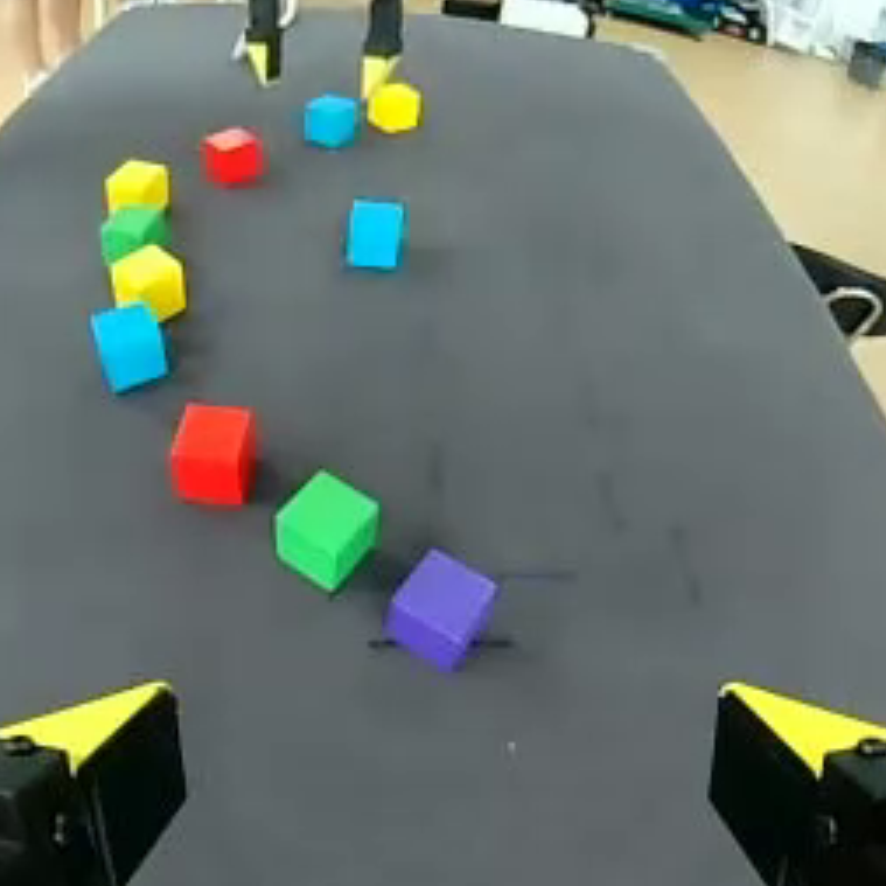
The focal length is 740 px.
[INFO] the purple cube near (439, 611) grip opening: 3.3 centimetres
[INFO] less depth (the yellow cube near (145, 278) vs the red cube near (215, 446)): The red cube
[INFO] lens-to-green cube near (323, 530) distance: 27.7 centimetres
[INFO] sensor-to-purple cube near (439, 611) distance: 26.3 centimetres
